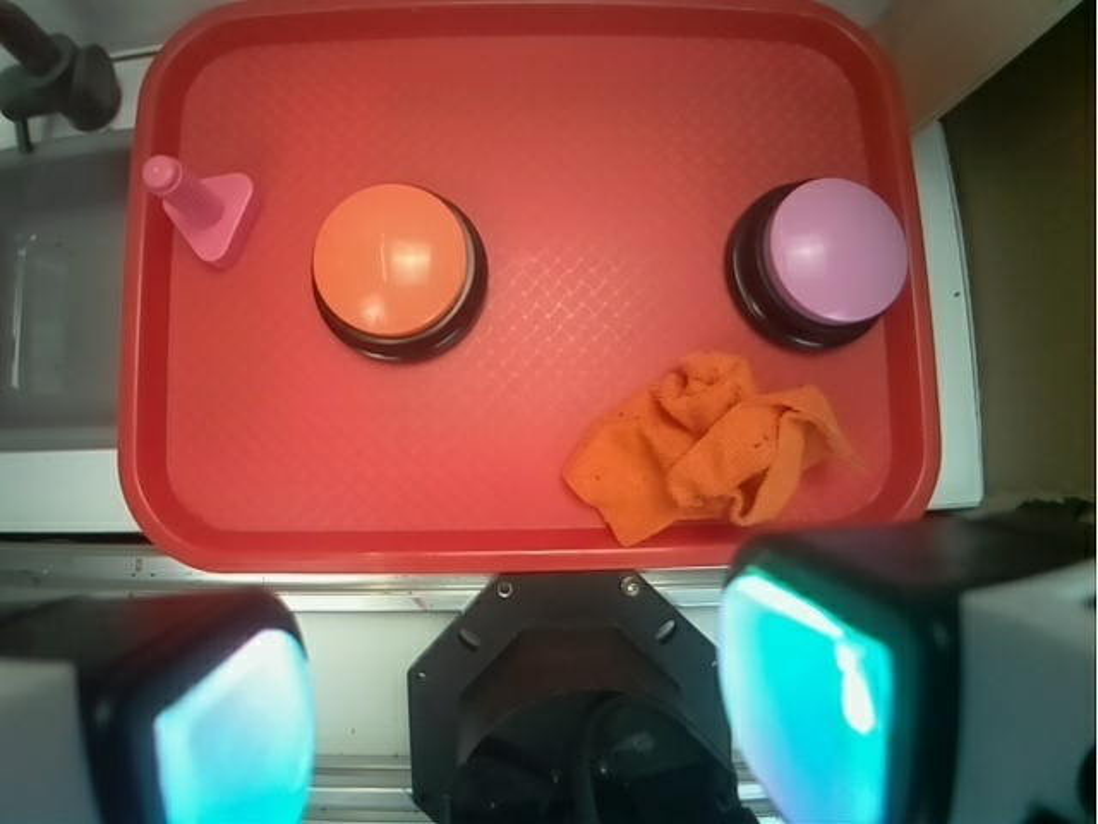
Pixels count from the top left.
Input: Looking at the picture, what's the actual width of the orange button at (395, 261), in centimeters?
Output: Best guess: 8.0 centimeters.
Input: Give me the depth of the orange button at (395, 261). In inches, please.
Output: It's roughly 10.1 inches from the lens.
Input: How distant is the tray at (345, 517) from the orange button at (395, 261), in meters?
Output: Close to 0.125 meters.
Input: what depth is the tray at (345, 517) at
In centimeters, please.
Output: 27.6 centimeters.
